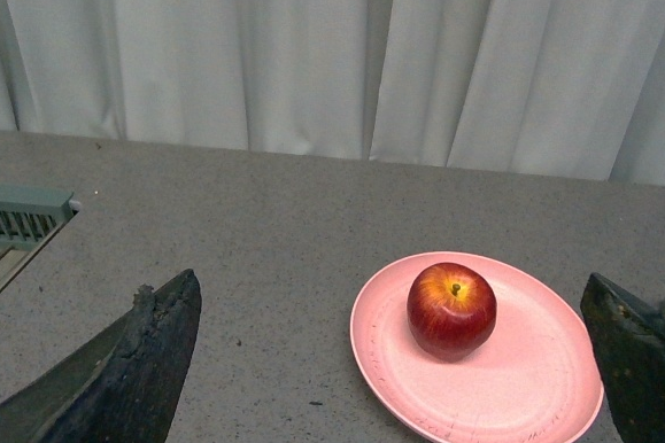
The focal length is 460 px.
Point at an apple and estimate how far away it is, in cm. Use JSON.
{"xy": [451, 300], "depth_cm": 39.5}
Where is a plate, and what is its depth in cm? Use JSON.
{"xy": [523, 396], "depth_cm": 39.5}
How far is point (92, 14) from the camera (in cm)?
68.5
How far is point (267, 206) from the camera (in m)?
0.630
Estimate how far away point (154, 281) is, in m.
0.495
